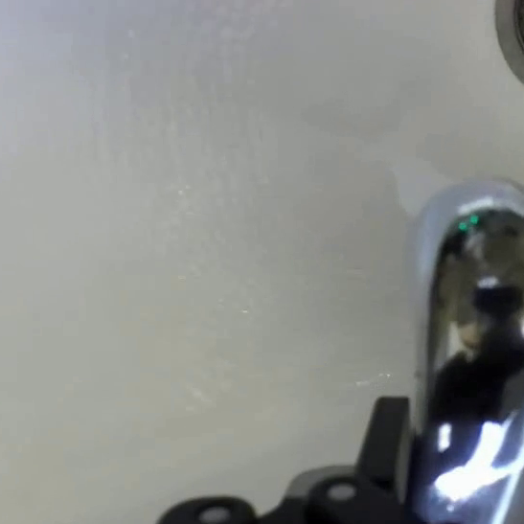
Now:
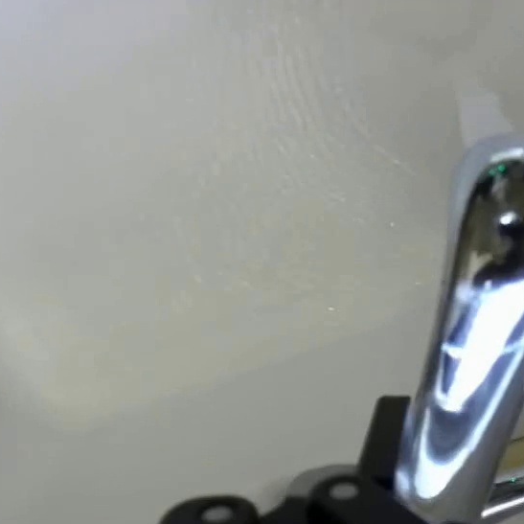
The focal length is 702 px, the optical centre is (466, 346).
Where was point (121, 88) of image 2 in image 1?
[41, 183]
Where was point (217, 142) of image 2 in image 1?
[150, 237]
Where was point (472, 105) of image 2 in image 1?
[424, 193]
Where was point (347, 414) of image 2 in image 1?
out of view
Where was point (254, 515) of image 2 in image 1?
on the gripper
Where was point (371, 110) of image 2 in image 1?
[318, 200]
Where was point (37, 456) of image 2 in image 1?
out of view
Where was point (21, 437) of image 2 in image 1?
out of view
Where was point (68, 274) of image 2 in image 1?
out of view
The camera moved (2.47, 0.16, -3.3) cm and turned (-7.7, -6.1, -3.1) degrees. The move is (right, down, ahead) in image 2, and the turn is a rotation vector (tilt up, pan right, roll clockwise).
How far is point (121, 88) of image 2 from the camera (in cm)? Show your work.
Same point in image 1: (41, 183)
Lens distortion: small
With the camera's turn undone = (41, 183) rotated by (7.7, 6.1, 3.1) degrees = (134, 71)
Disparity in y = 71 - 88 = -17 px
Pixels from centre = 71 - 346 = -275 px
Depth = (focal length · move down - pixels from centre · move ahead) / disparity = (702 · 0.16 - (-275) · (-3.3)) / (-17) = (112.32 - 907.5) / (-17) = -795.18 / (-17) = 46.8 cm
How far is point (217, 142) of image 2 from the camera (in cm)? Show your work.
Same point in image 1: (150, 237)
Lens distortion: small
With the camera's turn undone = (150, 237) rotated by (7.7, 6.1, 3.1) degrees = (237, 129)
Disparity in x = 237 - 217 = 20 px
Pixels from centre = 237 - 466 = -229 px
Depth = (focal length · move right - pixels from centre · move ahead) / disparity = (702 · 2.47 - (-229) · (-3.3)) / 20 = (1733.94 - 755.7) / 20 = 978.24 / 20 = 48.9 cm
